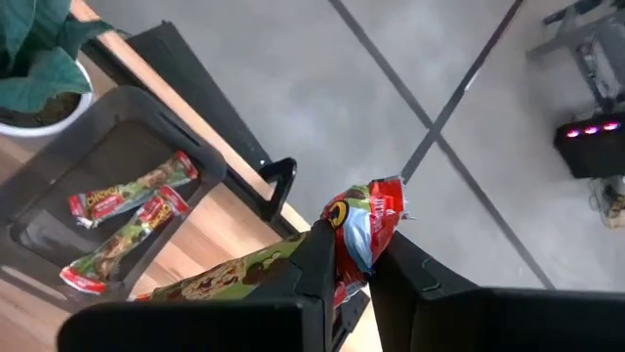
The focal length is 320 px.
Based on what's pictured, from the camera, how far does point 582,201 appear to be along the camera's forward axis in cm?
266.1

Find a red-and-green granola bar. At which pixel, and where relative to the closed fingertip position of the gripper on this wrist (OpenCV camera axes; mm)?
[356, 230], offset (1, -3, -19)

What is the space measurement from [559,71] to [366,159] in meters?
2.406

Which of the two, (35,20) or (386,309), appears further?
(35,20)

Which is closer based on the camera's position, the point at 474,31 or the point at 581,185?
the point at 474,31

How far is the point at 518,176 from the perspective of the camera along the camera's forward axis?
2241 mm

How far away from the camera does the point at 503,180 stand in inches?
84.22

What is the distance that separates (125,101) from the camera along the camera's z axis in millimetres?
362

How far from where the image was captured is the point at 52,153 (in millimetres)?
339

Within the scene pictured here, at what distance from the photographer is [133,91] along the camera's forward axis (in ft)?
1.087

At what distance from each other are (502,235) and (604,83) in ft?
5.730

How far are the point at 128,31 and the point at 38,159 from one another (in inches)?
41.33

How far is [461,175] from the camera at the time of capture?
193.2 cm

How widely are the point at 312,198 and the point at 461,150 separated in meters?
1.092

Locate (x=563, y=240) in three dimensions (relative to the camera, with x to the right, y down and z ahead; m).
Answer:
(1.894, 0.494, 2.412)

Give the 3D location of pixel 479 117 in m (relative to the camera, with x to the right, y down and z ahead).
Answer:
(1.084, -0.388, 2.119)

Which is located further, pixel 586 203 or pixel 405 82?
pixel 586 203

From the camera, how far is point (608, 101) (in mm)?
2635

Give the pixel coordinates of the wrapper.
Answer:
[225, 279]
